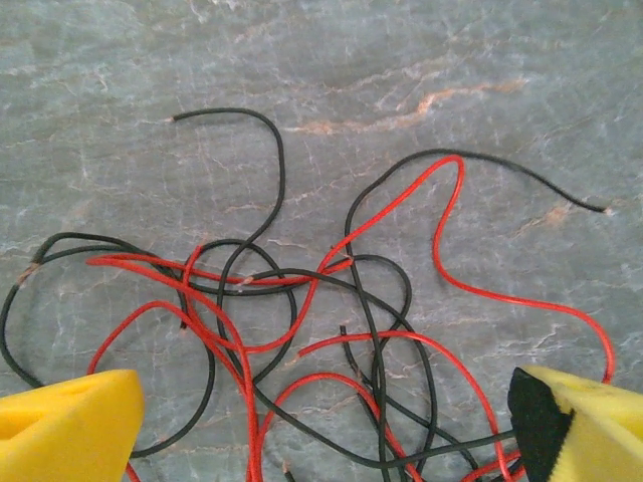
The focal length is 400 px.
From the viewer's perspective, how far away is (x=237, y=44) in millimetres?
284

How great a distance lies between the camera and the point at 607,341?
8.31 inches

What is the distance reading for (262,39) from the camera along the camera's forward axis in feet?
0.94

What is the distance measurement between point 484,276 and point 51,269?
0.26m

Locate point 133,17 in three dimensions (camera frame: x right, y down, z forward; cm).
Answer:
(-13.5, -16.5, 28.7)

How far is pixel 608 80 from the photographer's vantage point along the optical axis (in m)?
0.29

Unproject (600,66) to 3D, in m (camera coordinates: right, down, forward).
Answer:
(0.211, -0.130, 0.291)

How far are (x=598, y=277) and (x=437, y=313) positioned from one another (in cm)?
10.6

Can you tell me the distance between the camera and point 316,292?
0.23m

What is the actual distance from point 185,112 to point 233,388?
0.589ft

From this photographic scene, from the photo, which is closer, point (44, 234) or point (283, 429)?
point (283, 429)

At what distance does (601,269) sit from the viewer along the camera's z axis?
0.25m

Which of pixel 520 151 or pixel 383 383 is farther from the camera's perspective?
pixel 520 151

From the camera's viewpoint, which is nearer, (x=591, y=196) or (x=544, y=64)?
(x=591, y=196)

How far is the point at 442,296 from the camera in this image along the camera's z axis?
0.24 meters

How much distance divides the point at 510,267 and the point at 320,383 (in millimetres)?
136

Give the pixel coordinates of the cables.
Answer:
(301,311)

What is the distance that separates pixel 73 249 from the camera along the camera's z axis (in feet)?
0.76
